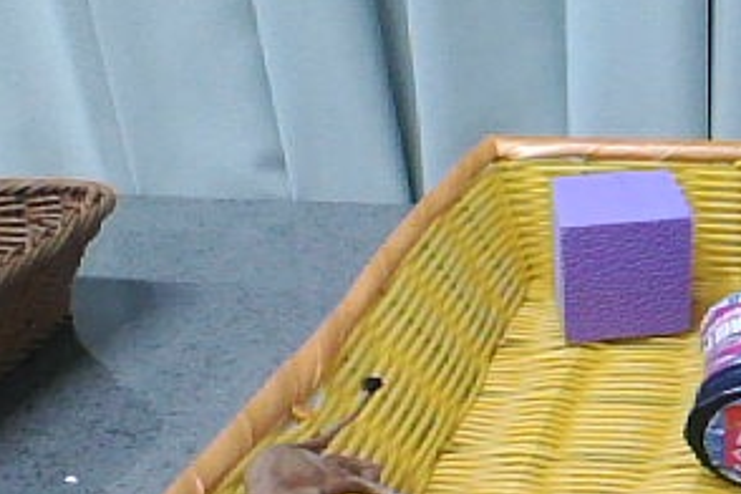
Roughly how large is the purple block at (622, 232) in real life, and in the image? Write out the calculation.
Actual size ≈ 7.8 cm
Edge pixels: (621, 171), (626, 335)
Apparent size = sqrt((626 - 621)^2 + (335 - 171)^2) = 164 px
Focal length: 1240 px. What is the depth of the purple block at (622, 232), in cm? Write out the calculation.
Distance = focal length * actual size / apparent size = 1240 * 7.8 / 164 = 59.0 cm
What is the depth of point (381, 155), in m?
0.797
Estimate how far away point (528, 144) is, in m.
0.634
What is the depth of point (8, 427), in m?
0.568
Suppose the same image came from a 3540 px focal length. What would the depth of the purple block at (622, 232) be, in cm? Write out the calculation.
Distance = focal length * actual size / apparent size = 3540 * 7.8 / 164 = 168.4 cm
